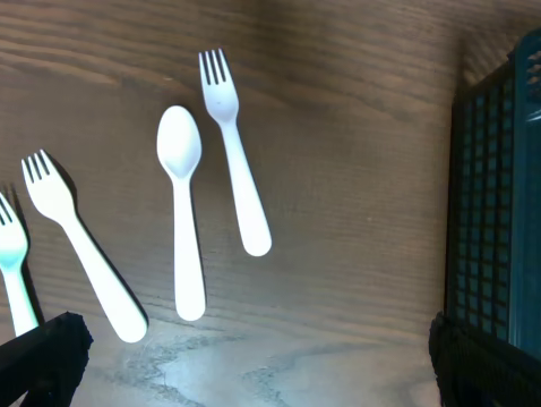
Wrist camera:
the broader fork at (76,245) horizontal side vs hand	left
distance from fingertips to the slim fork at (234,159) (centimetres)	20.3
the loose spoon sideways distance from gripper (centimetres)	5.6 left
the small fork at (3,245) horizontal side vs hand	left
the small fork at (3,245) ahead of fingertips along the gripper's axis (centimetres)	15.5
end effector approach distance the broader fork at (76,245) (centimetres)	16.2
the loose spoon forward separation from the fingertips along the approach axis (centimetres)	18.1
